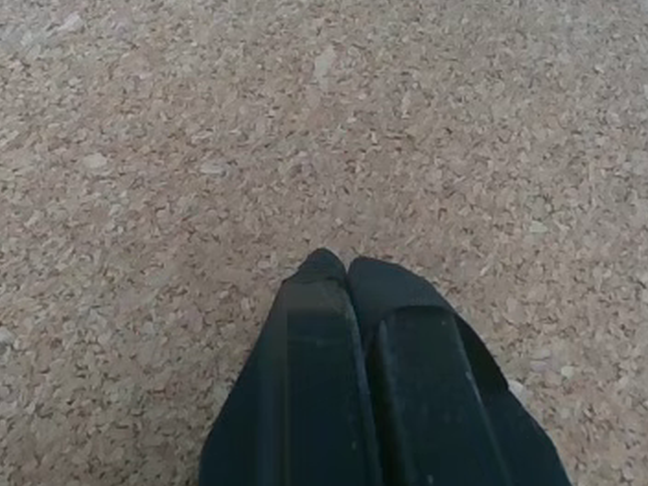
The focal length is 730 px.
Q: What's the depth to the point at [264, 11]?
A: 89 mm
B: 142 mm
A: B
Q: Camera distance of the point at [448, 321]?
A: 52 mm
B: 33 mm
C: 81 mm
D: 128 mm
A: C
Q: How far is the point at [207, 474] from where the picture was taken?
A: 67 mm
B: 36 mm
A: A
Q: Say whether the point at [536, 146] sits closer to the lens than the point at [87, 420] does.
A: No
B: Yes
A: A
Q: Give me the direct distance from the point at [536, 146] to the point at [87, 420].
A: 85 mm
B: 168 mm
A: A
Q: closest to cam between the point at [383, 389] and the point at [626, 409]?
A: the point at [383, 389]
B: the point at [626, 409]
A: A
